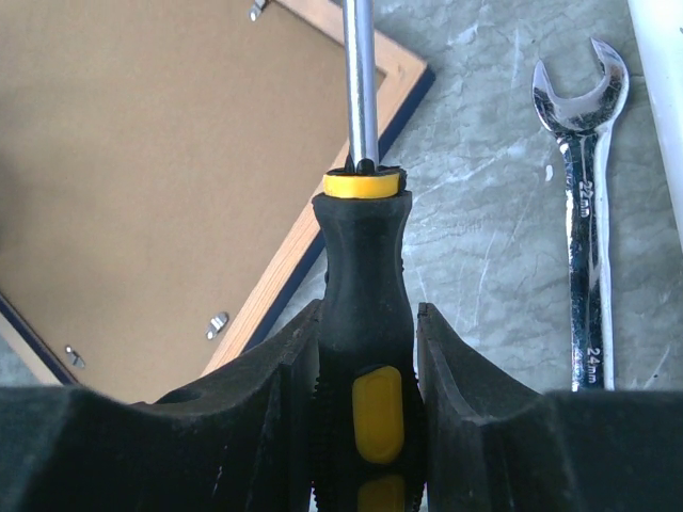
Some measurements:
depth order pixel (x=170, y=45) vs pixel (x=397, y=117) - farther ... Pixel (x=170, y=45).
pixel (x=494, y=348) observed depth ... 23.7 cm.
pixel (x=364, y=53) camera distance ... 9.5 cm.
pixel (x=240, y=270) camera range ... 29.7 cm.
pixel (x=514, y=59) depth from viewpoint ... 22.4 cm.
pixel (x=511, y=26) camera distance ... 22.4 cm.
Euclidean distance pixel (x=397, y=117) to pixel (x=240, y=270) ... 13.4 cm.
